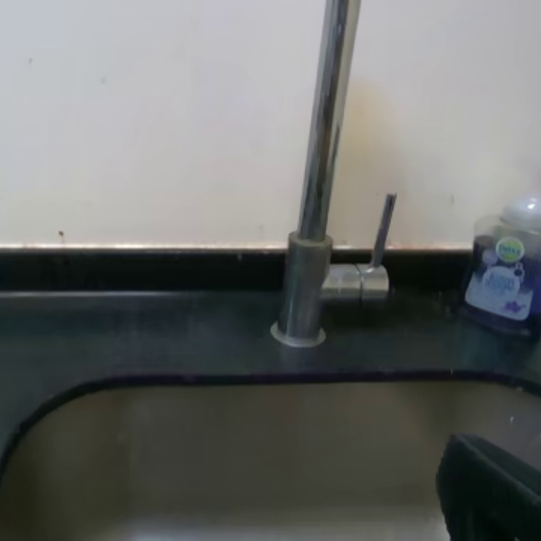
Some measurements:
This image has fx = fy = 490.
Q: Say whether the faucet located at (325, 179) appears up or down from the soap bottle located at (510, 269) in the image.
A: Up.
Q: To bring the faucet located at (325, 179) into line with the stationary gripper, toward which side of the picture should it be moved?
A: Left.
Q: Horizontally in the photo, is the path from the faucet located at (325, 179) to the soap bottle located at (510, 269) to the right or to the left?
A: Right.
